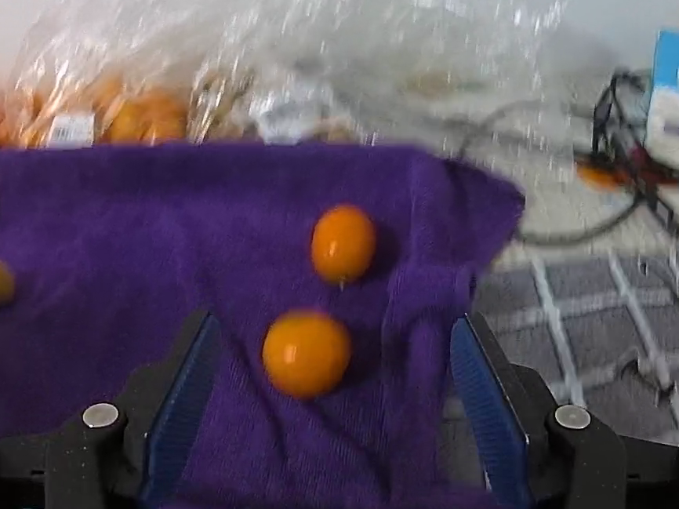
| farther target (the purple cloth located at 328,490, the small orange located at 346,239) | small orange |
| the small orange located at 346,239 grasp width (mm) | 31 |
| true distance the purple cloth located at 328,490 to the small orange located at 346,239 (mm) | 113 |
